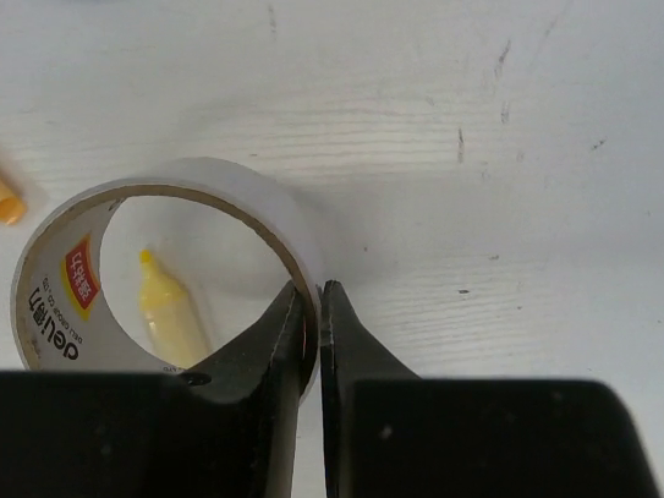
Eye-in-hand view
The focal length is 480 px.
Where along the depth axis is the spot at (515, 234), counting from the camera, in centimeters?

23 cm.

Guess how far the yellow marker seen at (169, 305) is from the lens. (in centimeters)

23 cm.

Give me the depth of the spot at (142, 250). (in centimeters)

23 cm.

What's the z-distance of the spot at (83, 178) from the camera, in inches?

9 in.

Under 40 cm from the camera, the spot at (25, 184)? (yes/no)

Yes.

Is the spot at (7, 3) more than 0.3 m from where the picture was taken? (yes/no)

No.

